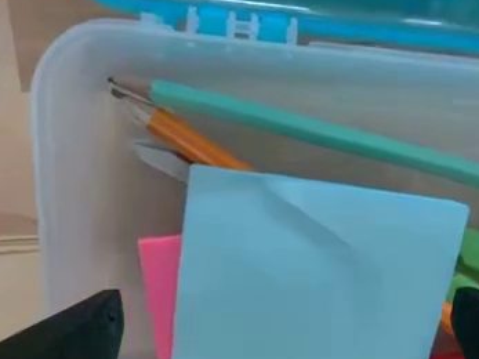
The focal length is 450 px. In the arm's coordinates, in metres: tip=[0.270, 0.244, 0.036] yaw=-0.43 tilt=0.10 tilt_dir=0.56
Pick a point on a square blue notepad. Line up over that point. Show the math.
Square blue notepad: at (312, 298)
Spot straight below the gripper: (285, 280)
Offset right in the picture ~ 0.008 m
Offset up in the picture ~ -0.006 m
Picture right, in the arm's axes = (cos(yaw), sin(yaw)) = (cos(-0.43), sin(-0.43)) = (0.909, -0.417)
Picture up, in the arm's axes = (-sin(yaw), cos(yaw)) = (0.417, 0.909)
Move = offset right * picture right + offset up * picture up = 0.008 * (0.909, -0.417) + (-0.006) * (0.417, 0.909) = (0.005, -0.009) m
Target = tip + move = (0.270, 0.244) + (0.005, -0.009) = (0.275, 0.235) m
Length of the move = sqrt(0.005**2 + (-0.009)**2) = 0.010 m
Lined up before moving (within 0.02 m)? 0.010 < 0.02, so yes
